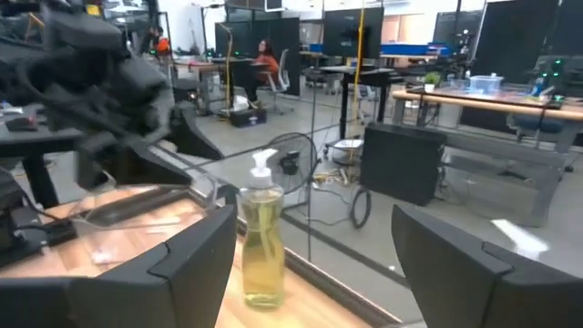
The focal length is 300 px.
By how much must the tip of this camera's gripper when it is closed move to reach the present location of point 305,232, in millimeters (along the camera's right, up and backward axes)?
(106, -448, -1953)

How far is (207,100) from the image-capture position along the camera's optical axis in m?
5.14

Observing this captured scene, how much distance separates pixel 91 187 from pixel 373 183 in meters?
2.50

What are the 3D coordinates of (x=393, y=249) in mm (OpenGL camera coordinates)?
(671, -537, -1898)

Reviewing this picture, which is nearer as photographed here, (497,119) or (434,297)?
(434,297)

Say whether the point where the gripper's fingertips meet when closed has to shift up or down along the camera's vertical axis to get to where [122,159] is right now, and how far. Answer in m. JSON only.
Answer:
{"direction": "up", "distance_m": 0.025}

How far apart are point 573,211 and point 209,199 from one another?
2.91m

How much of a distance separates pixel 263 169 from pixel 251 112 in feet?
14.21

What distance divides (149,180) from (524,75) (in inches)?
114.20

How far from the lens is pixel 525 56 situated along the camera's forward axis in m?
3.35

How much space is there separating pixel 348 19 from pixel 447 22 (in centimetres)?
277.8

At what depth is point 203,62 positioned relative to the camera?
5.10m

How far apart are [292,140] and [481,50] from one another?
2.94 metres

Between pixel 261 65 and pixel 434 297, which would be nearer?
pixel 434 297

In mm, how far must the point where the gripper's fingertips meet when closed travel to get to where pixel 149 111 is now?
309

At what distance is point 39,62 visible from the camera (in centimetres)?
32.5

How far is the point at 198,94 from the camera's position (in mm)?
5154

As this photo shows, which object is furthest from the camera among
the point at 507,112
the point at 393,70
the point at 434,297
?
the point at 393,70

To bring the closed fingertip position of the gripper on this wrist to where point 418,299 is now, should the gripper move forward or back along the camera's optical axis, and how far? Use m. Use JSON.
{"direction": "back", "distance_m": 0.021}

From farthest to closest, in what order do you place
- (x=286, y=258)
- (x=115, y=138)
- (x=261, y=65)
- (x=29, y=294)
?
1. (x=261, y=65)
2. (x=286, y=258)
3. (x=115, y=138)
4. (x=29, y=294)

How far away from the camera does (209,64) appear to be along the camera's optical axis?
4.91m

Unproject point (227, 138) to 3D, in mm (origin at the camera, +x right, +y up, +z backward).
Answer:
(-846, 381, -4060)

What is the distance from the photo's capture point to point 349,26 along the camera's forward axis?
2.66 m

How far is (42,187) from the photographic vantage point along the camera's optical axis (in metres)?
1.28

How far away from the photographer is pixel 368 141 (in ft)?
8.25

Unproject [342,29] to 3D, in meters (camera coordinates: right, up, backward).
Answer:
(0.501, 1.263, -2.730)

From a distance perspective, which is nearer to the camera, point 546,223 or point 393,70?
point 546,223
